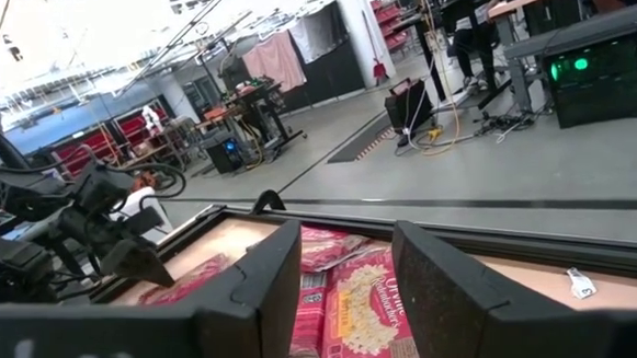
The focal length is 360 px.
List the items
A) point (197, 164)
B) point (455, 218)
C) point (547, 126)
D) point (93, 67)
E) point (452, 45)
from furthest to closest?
point (197, 164) > point (93, 67) > point (452, 45) > point (547, 126) > point (455, 218)

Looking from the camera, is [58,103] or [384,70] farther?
[384,70]

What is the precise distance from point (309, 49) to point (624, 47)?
12.958ft

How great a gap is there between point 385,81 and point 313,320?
6.006 meters

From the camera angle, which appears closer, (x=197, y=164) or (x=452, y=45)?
(x=452, y=45)

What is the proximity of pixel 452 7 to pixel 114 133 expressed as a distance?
15.473ft

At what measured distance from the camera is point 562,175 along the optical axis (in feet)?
6.368

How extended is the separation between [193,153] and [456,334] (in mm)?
6096

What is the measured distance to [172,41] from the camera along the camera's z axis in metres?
5.275

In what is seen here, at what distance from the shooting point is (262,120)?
4862mm

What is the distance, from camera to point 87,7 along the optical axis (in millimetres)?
4790

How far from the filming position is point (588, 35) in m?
2.138

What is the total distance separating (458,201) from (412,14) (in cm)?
187.4

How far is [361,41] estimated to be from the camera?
5745 millimetres

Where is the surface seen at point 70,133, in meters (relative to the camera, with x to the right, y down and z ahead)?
(-3.492, -0.649, 4.955)

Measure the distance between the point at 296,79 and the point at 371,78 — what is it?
140.8 cm

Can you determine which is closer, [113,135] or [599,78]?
[599,78]

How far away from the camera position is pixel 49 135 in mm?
4841

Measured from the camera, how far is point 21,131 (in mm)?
4691

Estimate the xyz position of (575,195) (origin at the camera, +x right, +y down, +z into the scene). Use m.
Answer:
(1.259, 0.080, 1.759)

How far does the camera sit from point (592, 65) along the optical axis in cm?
216.2

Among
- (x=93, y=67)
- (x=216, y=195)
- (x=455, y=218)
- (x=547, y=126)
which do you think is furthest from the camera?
(x=93, y=67)

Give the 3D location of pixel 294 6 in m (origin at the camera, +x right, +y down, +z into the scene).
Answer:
(-0.396, -2.826, 5.798)
